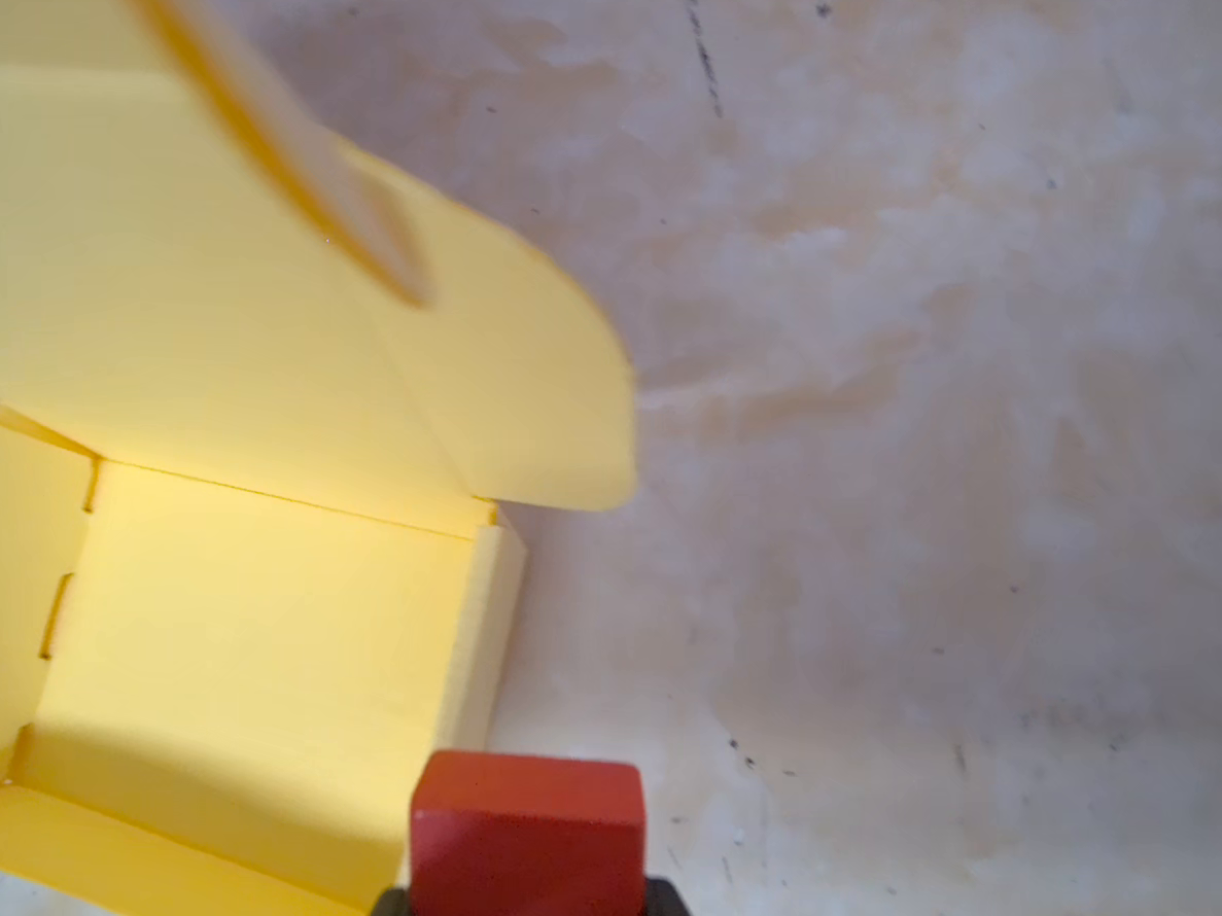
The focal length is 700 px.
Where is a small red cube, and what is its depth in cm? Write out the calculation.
Position in the image: (526, 890)
Opposite edges: (410, 890), (643, 906)
Apparent size = √((643 - 410)² + (906 - 890)²) = 234 px
Actual size ≈ 2.7 cm
Depth = focal length × actual size / apparent size = 700 × 2.7 / 234 = 8.1 cm
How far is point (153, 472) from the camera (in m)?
0.223
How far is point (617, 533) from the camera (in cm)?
19.1
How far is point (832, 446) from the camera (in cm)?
18.3
